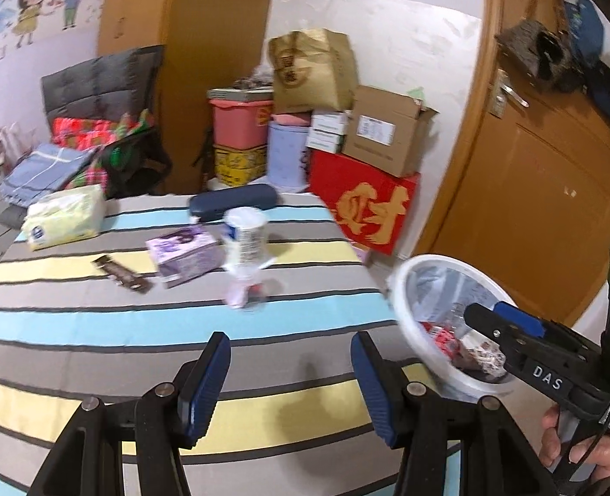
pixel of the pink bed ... Not in this picture.
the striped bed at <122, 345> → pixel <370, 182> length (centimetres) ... 86.0
